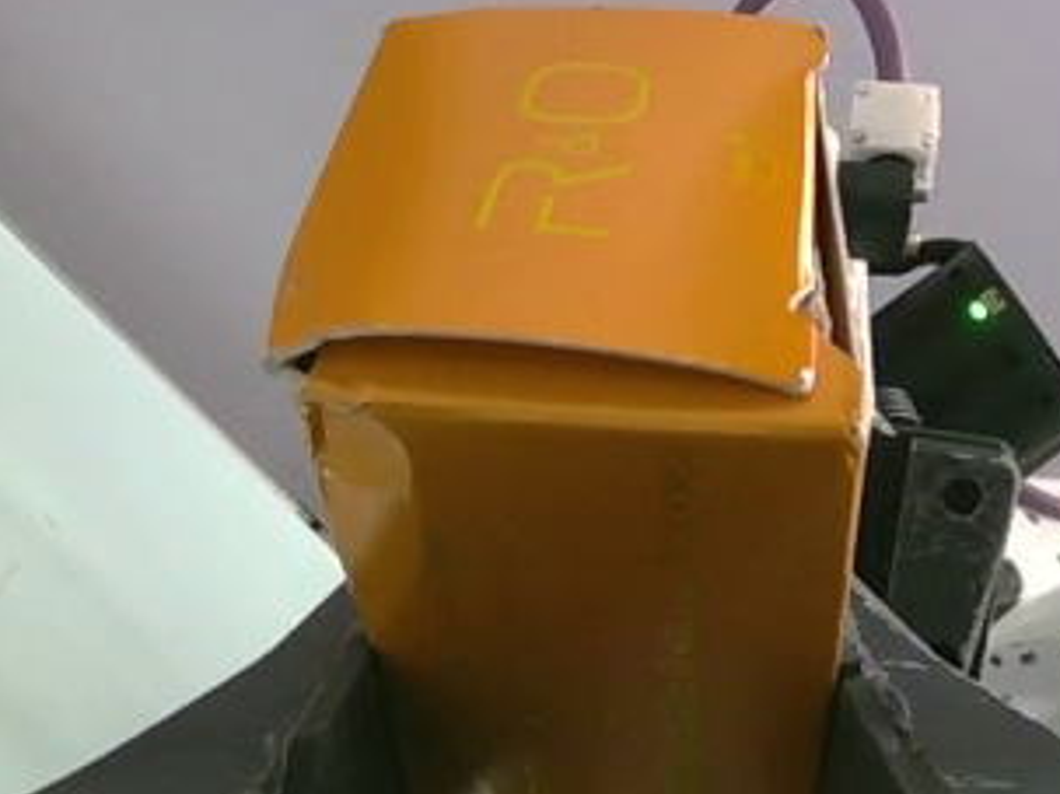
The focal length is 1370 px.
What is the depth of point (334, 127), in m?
0.78
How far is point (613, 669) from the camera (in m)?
0.11
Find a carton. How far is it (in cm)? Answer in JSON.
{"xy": [564, 323], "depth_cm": 9.5}
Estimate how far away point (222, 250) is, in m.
0.81
